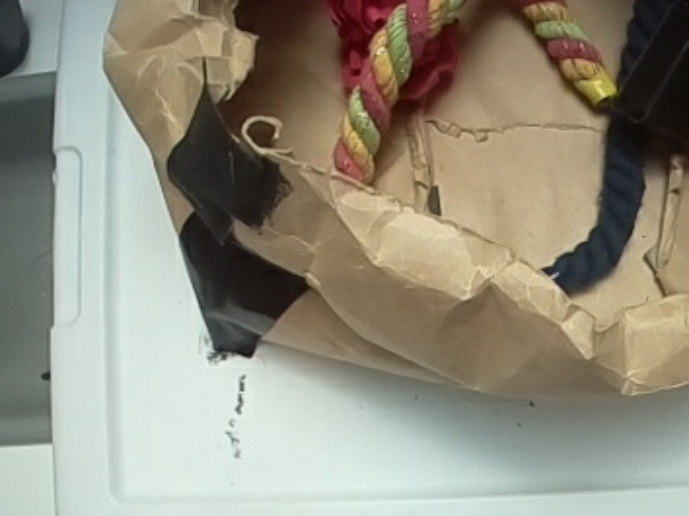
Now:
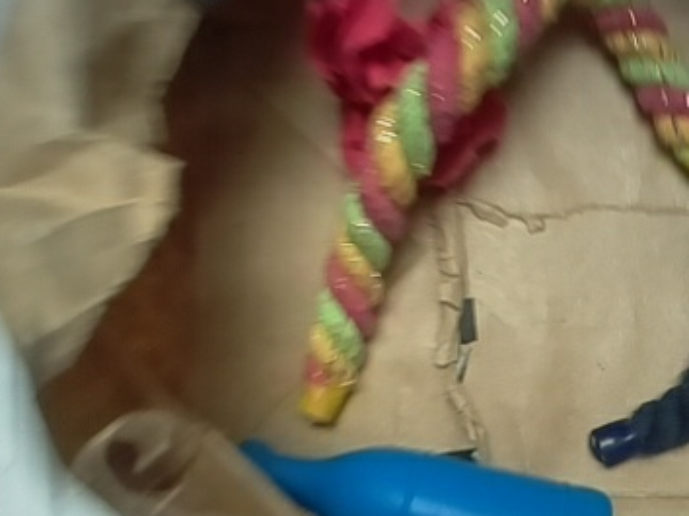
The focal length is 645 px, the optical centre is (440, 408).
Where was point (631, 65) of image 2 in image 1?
[542, 25]
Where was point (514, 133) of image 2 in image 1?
[464, 75]
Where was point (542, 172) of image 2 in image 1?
[484, 101]
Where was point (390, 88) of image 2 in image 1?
[382, 20]
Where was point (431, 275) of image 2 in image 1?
[407, 168]
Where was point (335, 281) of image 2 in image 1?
[341, 160]
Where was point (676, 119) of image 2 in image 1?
[574, 60]
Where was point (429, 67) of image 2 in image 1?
[407, 5]
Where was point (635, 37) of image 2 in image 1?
[544, 6]
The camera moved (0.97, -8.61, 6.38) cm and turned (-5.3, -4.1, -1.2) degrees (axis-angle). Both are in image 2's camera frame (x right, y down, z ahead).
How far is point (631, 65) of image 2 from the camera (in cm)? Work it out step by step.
In image 1: (542, 25)
Lens distortion: too large to triangulate
Depth by eye ~ 18.8 cm
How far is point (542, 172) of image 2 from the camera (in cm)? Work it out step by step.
In image 1: (484, 101)
Lens distortion: small
With the camera's turn undone = (484, 101) rotated by (5.3, 4.1, 1.2) degrees = (542, 23)
Parallax in y = 23 - 172 = -149 px
Pixels from centre = 23 - 408 = -385 px
Depth = (focal length * move down - pixels from centre * move ahead) / parallax = (645 * (-8.61) - (-385) * 6.38) / (-149) = (-5553.45 - (-2456.3)) / (-149) = -3097.15 / (-149) = 20.8 cm
